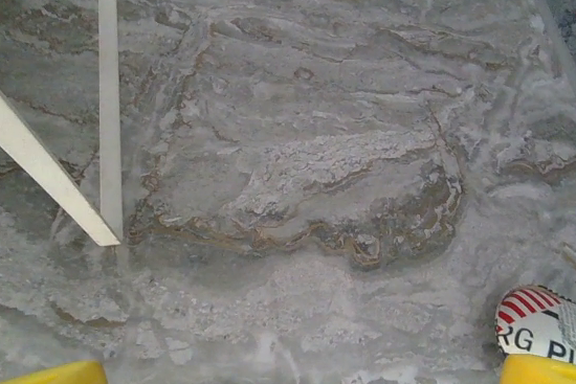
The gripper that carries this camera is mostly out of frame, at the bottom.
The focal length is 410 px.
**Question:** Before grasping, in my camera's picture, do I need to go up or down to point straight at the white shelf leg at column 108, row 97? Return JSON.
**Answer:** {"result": "up"}

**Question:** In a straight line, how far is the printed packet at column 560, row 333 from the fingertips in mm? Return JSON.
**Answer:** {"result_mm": 193}

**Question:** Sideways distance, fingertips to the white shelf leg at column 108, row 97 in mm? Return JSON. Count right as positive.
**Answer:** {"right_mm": -125}

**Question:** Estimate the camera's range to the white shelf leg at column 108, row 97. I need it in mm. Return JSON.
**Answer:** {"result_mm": 265}

